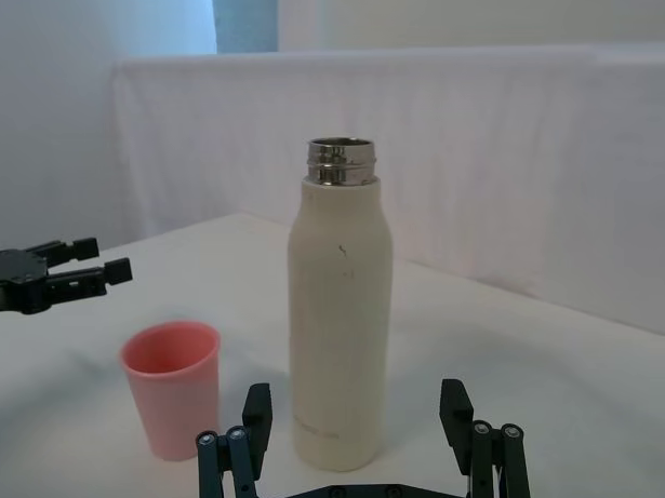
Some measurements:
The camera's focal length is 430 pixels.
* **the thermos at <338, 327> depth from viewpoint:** 25 cm
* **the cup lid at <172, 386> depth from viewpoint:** 28 cm
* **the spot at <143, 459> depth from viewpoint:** 31 cm
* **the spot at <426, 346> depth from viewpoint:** 45 cm
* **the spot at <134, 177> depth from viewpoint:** 106 cm
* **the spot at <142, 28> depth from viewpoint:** 99 cm
